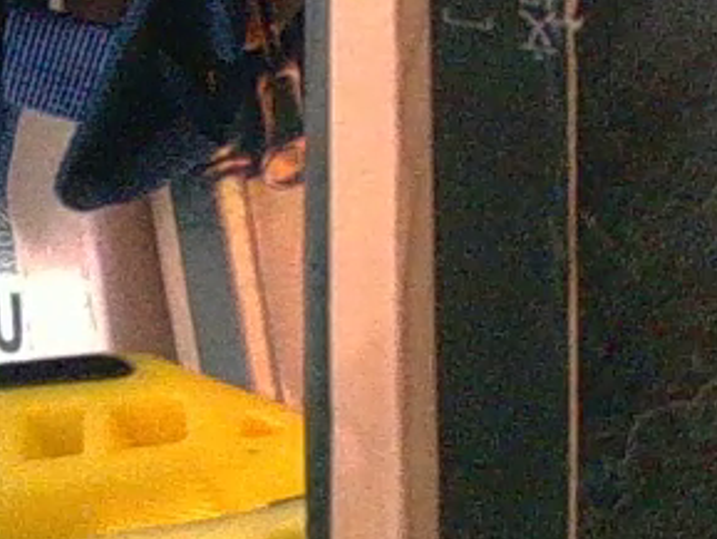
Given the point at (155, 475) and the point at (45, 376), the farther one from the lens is the point at (45, 376).
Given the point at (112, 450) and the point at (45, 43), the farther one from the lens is the point at (45, 43).
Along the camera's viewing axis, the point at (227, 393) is 138 millimeters out.
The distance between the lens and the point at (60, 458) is 122 millimeters.
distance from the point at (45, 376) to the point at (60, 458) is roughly 21 millimeters
